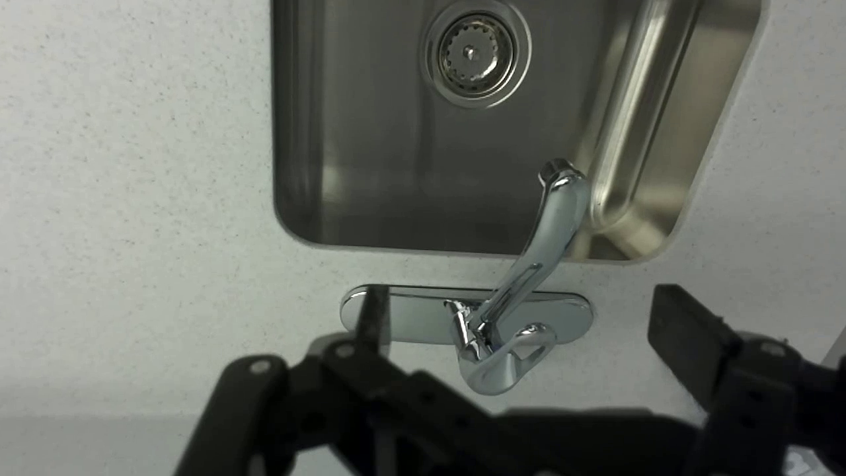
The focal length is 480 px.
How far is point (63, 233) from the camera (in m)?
0.402
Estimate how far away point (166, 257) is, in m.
0.422
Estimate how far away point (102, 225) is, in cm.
40.2
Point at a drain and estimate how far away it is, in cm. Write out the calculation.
Location: (477, 45)
Edge pixels: (423, 53), (530, 53)
Span in pixels = 530 - 423 = 107 px
Real span ≈ 11.8 cm
Depth = focal length * real span / span in pixels = 480 * 11.8 / 107 = 52.9 cm
